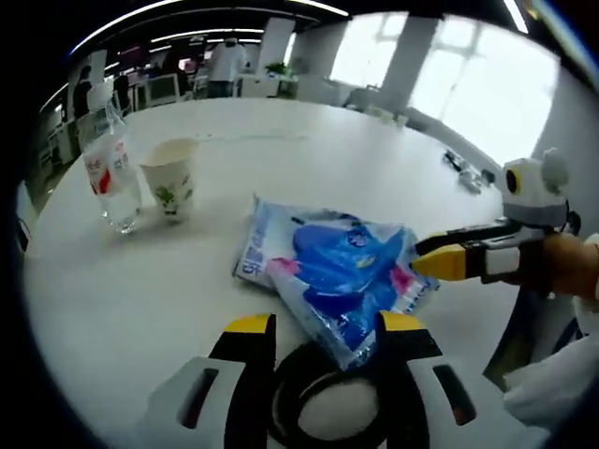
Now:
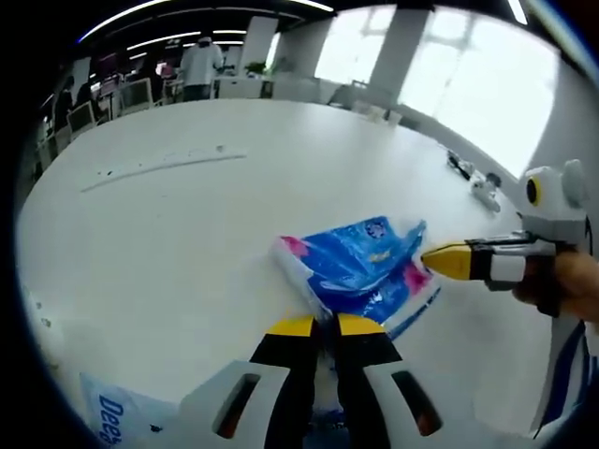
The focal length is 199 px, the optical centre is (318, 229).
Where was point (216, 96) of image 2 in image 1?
[239, 94]
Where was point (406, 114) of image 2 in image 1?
[414, 117]
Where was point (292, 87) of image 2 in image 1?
[309, 88]
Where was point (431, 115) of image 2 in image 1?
[438, 118]
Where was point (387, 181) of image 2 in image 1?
[389, 160]
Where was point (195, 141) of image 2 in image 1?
[267, 127]
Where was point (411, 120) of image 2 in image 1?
[418, 122]
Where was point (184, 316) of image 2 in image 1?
[302, 190]
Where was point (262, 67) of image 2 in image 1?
[281, 68]
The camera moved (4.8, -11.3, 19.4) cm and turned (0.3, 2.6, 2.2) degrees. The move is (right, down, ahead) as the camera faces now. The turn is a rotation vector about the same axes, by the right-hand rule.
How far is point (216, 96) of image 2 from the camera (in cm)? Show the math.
Match in image 1: (239, 94)
Lens distortion: too large to triangulate
Depth ≈ 203.2 cm
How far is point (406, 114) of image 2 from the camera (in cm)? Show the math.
Match in image 1: (414, 117)
Lens distortion: too large to triangulate
Depth ≈ 197.6 cm
